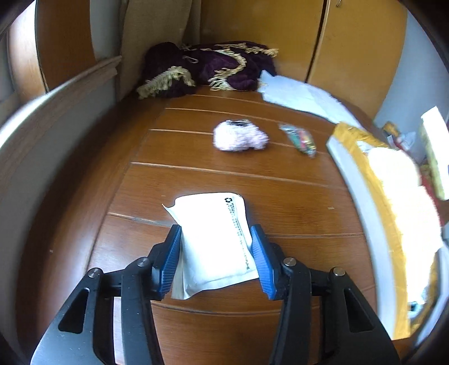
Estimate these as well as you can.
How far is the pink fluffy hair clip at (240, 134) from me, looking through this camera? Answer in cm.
17.6 cm

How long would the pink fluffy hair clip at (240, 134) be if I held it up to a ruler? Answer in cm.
6.0 cm

